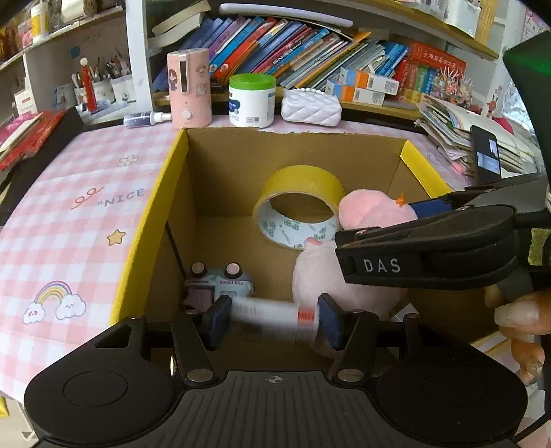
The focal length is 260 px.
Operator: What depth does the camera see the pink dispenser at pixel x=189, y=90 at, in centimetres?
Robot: I'd estimate 40.3 cm.
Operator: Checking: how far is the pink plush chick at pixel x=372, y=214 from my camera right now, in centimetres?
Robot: Depth: 17.8 cm.
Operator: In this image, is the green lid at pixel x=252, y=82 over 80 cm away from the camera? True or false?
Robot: False
